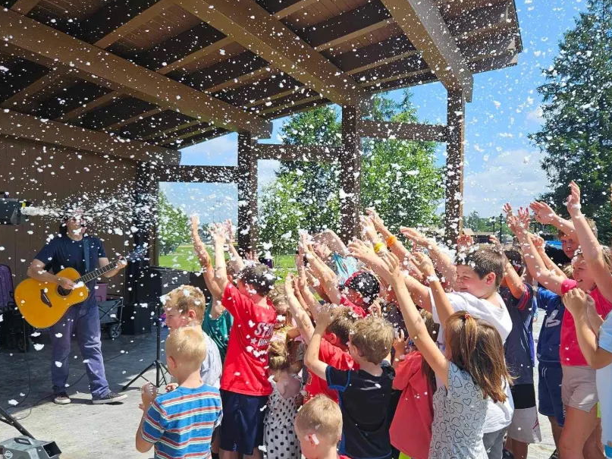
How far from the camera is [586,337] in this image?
86.1 inches

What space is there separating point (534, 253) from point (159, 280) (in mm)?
7783

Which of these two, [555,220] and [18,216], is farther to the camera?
[18,216]

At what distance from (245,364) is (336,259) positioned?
189cm

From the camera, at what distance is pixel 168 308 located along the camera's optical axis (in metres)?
3.23

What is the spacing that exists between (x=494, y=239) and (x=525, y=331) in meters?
0.70

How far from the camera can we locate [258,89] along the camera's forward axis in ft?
25.1

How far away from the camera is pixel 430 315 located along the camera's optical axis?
2909 mm

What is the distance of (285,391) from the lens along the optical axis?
9.79ft

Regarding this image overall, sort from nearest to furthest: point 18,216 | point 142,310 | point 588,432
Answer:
point 588,432
point 18,216
point 142,310

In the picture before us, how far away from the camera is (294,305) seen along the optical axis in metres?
2.78

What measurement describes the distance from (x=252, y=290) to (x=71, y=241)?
3.08m

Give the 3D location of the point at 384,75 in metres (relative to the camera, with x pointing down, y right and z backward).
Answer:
(-2.02, 1.04, -6.65)

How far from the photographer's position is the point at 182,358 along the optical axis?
7.52 feet

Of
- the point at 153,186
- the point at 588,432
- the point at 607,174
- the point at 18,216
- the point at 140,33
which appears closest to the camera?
the point at 588,432

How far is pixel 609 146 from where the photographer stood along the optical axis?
81.8ft

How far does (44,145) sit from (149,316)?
3890 millimetres

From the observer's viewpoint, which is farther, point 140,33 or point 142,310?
point 142,310

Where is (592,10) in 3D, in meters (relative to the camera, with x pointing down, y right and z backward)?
(-12.03, 15.81, -27.67)

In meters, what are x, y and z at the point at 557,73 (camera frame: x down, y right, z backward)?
(-8.41, 13.64, -27.14)

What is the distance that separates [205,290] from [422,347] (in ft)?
24.5

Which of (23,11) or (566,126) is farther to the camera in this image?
(566,126)

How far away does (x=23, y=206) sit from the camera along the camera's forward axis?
13.9 feet
